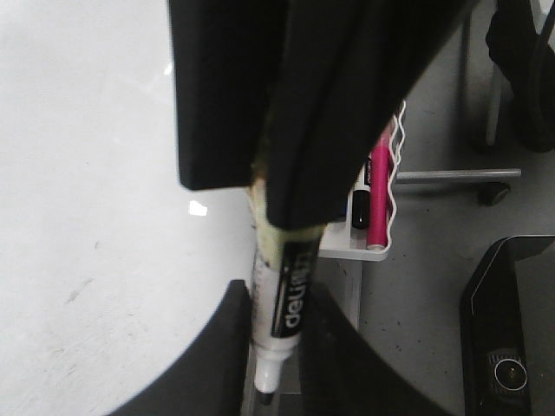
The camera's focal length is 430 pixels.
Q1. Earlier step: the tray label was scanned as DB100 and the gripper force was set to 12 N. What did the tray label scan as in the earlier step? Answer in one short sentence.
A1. The tray label scanned as DB100.

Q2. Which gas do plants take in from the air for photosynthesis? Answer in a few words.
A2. Carbon dioxide

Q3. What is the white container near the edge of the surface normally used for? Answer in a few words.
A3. Holding small items

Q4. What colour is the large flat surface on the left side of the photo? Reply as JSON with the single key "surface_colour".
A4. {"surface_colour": "white"}

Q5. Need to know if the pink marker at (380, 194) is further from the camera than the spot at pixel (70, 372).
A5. Yes

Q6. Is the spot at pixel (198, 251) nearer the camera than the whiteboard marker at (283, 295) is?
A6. No

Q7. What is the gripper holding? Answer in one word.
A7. Marker

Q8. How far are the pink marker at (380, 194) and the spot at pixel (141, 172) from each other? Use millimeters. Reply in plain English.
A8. ~235 millimetres

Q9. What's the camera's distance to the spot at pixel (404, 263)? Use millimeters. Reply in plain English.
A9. 1045 millimetres, roughly.

